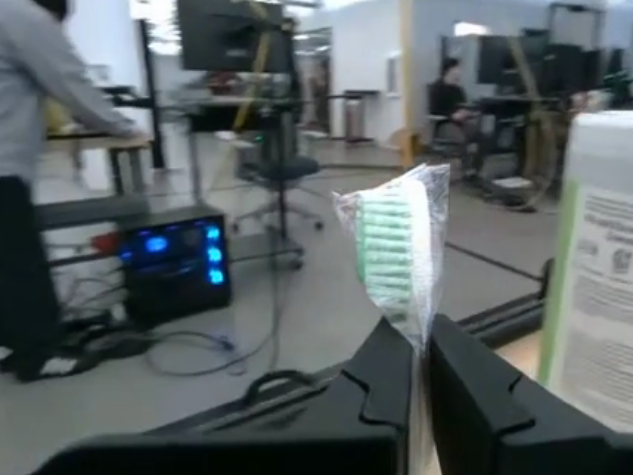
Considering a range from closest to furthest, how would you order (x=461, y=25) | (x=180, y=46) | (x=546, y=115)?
(x=180, y=46), (x=546, y=115), (x=461, y=25)

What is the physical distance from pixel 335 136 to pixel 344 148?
19.7 centimetres

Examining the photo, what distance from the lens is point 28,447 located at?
1.57 m

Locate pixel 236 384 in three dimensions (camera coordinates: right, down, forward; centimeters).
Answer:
(-29.6, 55.5, 183.6)

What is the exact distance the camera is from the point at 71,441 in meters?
1.58

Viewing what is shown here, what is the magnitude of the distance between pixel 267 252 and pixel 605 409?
2834 mm

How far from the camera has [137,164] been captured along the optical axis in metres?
2.46

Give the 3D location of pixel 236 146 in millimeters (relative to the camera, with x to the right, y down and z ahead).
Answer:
(-570, -662, 3600)

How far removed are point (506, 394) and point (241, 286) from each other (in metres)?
2.70

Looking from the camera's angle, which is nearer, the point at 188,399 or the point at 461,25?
the point at 188,399

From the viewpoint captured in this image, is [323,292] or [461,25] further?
[461,25]

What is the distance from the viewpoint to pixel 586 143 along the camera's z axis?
0.657ft

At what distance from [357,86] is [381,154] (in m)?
0.89

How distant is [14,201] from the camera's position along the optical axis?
1.75 m

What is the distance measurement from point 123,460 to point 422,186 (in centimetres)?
8.1

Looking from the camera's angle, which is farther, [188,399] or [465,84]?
[465,84]

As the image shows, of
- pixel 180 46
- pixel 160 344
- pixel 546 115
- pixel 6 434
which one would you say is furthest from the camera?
pixel 546 115

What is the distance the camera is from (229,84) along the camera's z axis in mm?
2593

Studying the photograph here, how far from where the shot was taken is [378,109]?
590.1cm

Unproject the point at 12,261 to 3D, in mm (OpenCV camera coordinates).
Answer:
(-1059, 87, 1796)

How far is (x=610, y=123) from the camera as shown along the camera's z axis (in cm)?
19.0

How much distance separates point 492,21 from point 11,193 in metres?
5.00

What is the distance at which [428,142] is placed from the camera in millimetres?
5305
